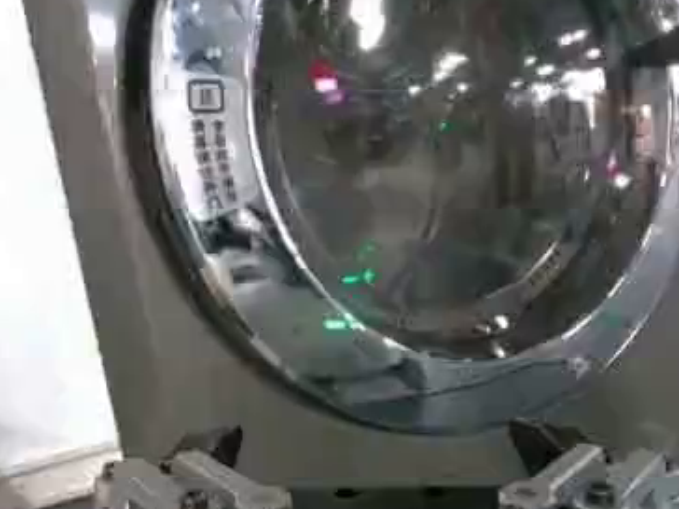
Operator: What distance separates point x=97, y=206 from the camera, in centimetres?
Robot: 49.8 centimetres
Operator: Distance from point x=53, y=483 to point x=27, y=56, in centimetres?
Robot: 81.2 centimetres
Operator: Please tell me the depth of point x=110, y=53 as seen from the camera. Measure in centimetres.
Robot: 47.3 centimetres
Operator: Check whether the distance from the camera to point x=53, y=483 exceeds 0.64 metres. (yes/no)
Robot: yes
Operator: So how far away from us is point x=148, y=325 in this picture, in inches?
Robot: 19.4 inches
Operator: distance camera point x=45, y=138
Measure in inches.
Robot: 46.2 inches
